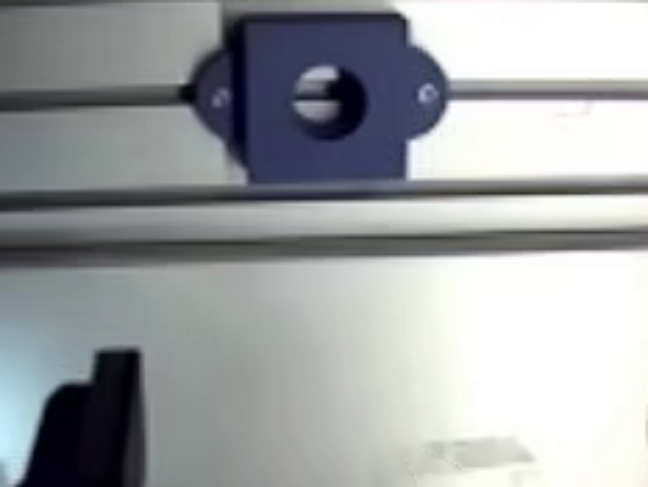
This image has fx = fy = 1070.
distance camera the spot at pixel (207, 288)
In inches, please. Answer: 21
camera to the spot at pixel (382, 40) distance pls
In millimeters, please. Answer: 477
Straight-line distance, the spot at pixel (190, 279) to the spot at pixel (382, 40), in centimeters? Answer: 15
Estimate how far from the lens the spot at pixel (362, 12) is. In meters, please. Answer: 0.49
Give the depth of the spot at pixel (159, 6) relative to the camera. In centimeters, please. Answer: 48
